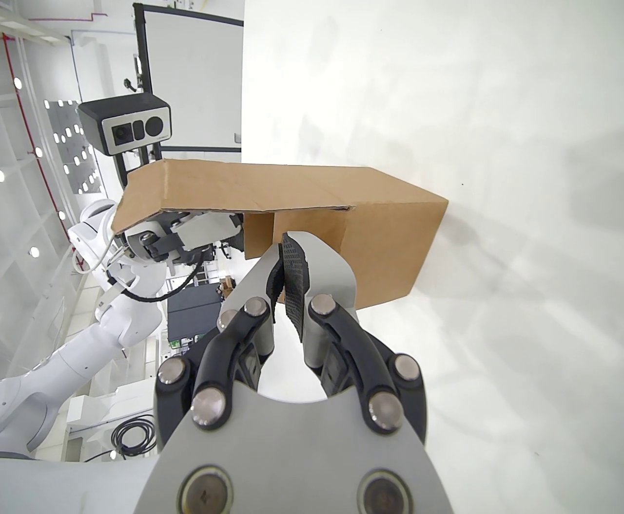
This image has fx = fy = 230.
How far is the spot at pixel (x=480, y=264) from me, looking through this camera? 130 mm
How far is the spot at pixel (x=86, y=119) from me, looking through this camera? 173 mm
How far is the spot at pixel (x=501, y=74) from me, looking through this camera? 105 mm
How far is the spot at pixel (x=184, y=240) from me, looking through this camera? 177 mm
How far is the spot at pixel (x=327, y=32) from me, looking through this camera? 227 mm
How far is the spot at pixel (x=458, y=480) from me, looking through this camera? 154 mm
